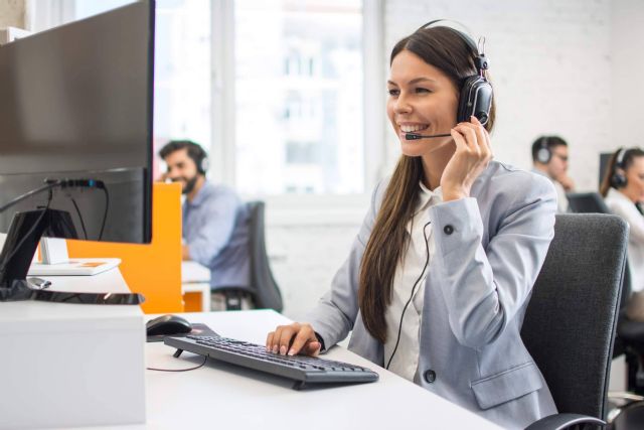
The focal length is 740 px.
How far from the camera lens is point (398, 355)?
4.55ft

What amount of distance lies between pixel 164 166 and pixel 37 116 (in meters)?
3.32

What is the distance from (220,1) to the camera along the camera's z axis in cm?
462

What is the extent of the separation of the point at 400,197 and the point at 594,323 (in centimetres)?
44

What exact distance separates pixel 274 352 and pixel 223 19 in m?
3.76

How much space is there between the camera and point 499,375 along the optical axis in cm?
124

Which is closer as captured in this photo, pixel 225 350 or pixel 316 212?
pixel 225 350

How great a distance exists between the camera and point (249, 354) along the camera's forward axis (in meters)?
1.12

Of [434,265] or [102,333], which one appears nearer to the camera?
[102,333]

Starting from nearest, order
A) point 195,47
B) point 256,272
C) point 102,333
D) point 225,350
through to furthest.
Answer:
1. point 102,333
2. point 225,350
3. point 256,272
4. point 195,47

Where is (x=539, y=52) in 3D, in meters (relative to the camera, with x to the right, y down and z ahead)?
(1.46, -1.08, 4.97)

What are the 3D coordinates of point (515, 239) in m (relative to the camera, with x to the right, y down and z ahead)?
(0.32, 0.04, 1.22)

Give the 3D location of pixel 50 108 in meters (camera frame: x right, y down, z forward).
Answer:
(-0.40, -0.16, 1.11)

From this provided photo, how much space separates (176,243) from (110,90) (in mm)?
1286

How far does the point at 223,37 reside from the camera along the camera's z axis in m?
4.65

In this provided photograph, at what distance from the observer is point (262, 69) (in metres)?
4.71

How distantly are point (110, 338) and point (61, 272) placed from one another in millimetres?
638

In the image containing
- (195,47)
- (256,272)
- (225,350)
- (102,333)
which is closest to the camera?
(102,333)

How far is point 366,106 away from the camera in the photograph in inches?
191

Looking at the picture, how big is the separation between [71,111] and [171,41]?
145 inches

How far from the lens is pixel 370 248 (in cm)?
145

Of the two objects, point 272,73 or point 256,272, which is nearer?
point 256,272

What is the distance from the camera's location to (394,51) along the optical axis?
1.46m
